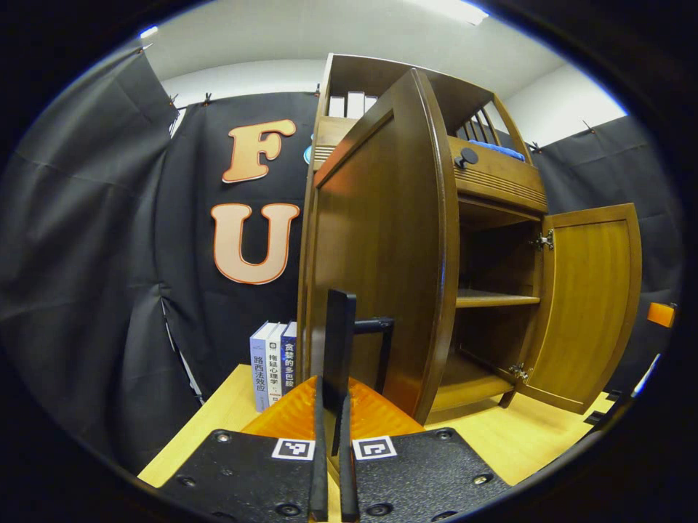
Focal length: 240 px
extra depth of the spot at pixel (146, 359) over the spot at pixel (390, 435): 0.424 m
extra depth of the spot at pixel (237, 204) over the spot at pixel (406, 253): 0.590 m
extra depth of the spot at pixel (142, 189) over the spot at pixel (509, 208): 0.147 m
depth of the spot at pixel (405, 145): 0.139 m
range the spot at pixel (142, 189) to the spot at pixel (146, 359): 0.694 m
